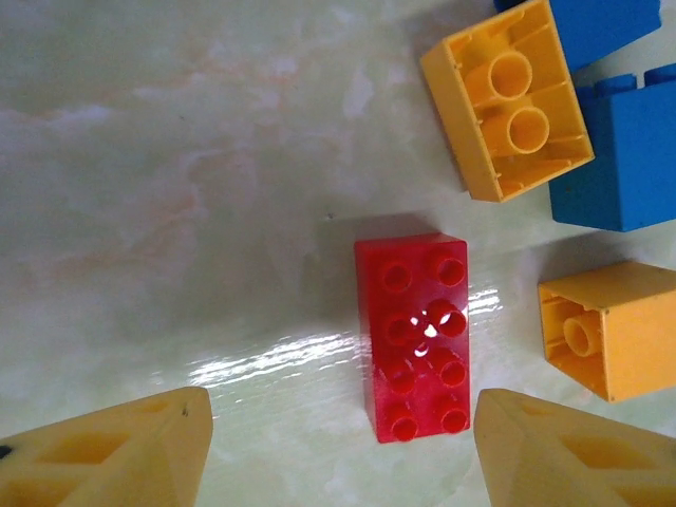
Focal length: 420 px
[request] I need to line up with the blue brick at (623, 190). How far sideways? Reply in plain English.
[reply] 8.0 centimeters to the right to line up with the blue brick at (623, 190).
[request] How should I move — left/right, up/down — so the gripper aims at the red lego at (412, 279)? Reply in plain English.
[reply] Translate 2.0 centimeters to the right and 0.7 centimeters up.
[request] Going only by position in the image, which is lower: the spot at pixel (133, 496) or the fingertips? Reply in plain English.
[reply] In the image, the spot at pixel (133, 496) appears lower than the fingertips.
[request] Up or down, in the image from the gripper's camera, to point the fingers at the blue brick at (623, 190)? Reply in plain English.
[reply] I'd say up.
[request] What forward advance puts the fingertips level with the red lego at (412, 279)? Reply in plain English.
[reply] Approximately 3.4 centimeters.
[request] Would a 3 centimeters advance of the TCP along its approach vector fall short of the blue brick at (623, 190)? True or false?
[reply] True.
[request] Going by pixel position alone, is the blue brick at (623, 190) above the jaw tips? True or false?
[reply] True.
